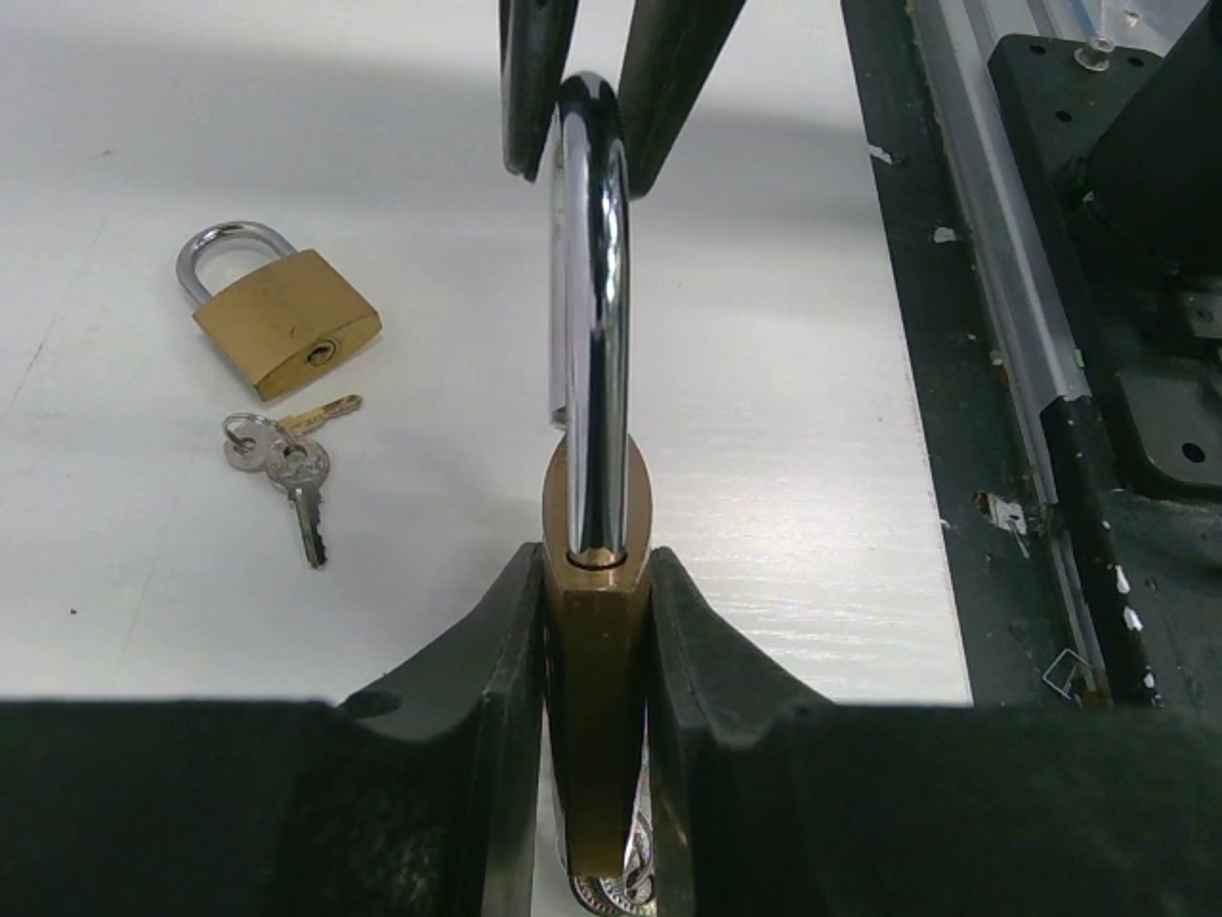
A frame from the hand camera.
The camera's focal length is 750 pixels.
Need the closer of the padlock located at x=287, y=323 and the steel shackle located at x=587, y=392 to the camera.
steel shackle
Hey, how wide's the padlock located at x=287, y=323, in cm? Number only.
3.7
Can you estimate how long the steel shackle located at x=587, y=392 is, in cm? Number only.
6.2
